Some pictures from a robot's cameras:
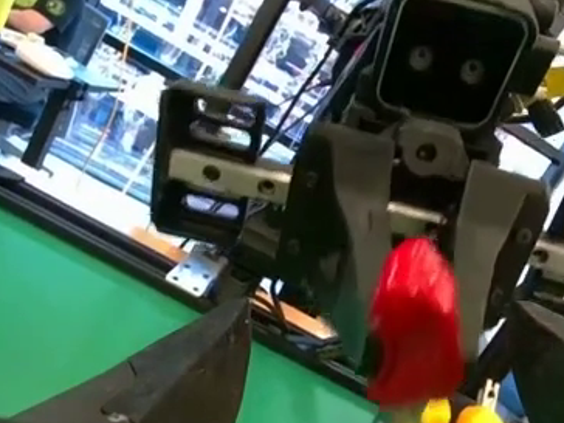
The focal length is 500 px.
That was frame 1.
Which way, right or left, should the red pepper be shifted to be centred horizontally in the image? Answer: Left
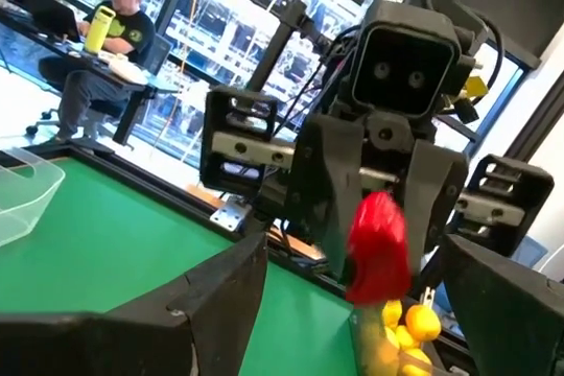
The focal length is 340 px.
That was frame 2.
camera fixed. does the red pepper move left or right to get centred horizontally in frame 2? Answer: Left
